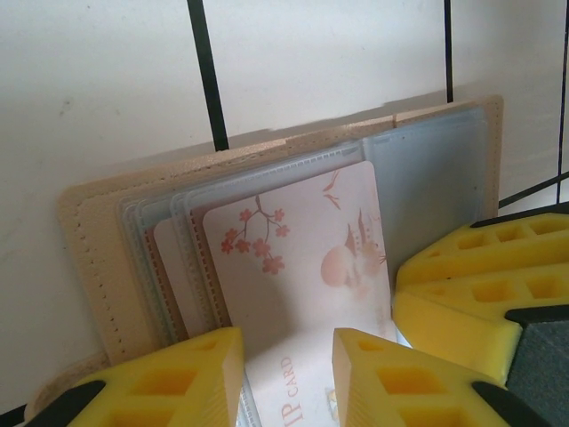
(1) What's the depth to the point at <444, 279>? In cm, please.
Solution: ~11.4 cm.
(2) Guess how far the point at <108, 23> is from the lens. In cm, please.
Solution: ~7.6 cm.
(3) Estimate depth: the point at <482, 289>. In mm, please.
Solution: ~102 mm.
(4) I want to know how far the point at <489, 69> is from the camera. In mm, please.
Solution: ~150 mm.
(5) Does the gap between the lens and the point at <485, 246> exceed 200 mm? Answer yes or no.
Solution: No.
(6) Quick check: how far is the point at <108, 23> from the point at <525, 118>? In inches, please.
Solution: ~7.3 in.
